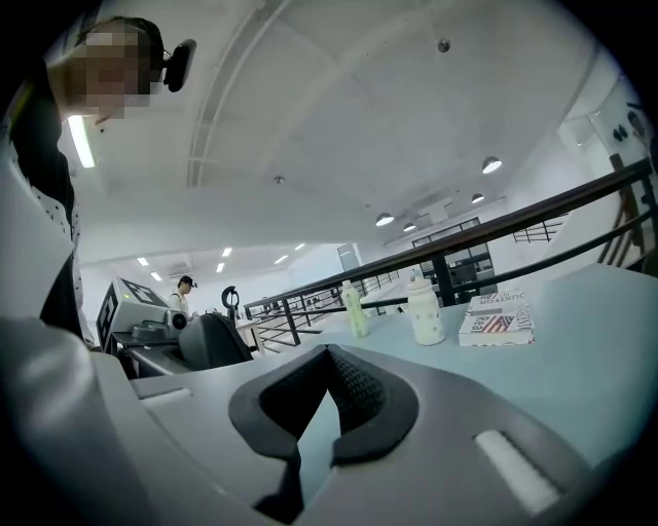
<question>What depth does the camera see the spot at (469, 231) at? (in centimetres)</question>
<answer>I'd estimate 50.2 centimetres.</answer>
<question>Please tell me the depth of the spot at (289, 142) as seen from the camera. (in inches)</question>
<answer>Somewhere near 93.7 inches.</answer>
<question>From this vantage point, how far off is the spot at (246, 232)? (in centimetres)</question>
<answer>I'd say 301.4 centimetres.</answer>
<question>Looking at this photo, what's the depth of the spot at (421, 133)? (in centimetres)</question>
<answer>It's about 248.1 centimetres away.</answer>
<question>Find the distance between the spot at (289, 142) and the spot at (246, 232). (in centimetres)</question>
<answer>Approximately 198.2 centimetres.</answer>
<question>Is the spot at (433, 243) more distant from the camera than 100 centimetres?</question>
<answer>No</answer>
